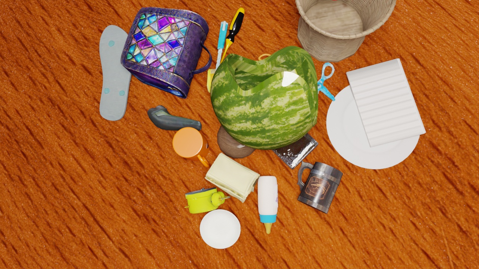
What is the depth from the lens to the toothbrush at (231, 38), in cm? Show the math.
Edge pixels: (244, 8), (220, 61)
Actual span parallel to the image plane ≈ 16.4 cm
Span in pixels = √((244 − 220)² + (61 − 8)²) = 58 px
Focal length ≈ 340 px
Depth = focal length × actual span ÷ span in pixels = 340 × 16.4 ÷ 58 = 96.1 cm
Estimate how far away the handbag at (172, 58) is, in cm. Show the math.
Edge pixels: (129, 32), (211, 64)
Actual span parallel to the image plane ≈ 23.9 cm
Span in pixels = √((211 − 129)² + (64 − 32)²) = 88 px
Depth = focal length × actual span ÷ span in pixels = 340 × 23.9 ÷ 88 = 92.3 cm
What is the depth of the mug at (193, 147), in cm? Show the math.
Edge pixels: (178, 130), (208, 167)
Actual span parallel to the image plane ≈ 12.5 cm
Span in pixels = √((208 − 178)² + (167 − 130)²) = 48 px
Depth = focal length × actual span ÷ span in pixels = 340 × 12.5 ÷ 48 = 88.5 cm
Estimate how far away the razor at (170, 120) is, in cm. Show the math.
Edge pixels: (149, 109), (199, 130)
Actual span parallel to the image plane ≈ 15.1 cm
Span in pixels = √((199 − 149)² + (130 − 109)²) = 54 px
Depth = focal length × actual span ÷ span in pixels = 340 × 15.1 ÷ 54 = 95.1 cm
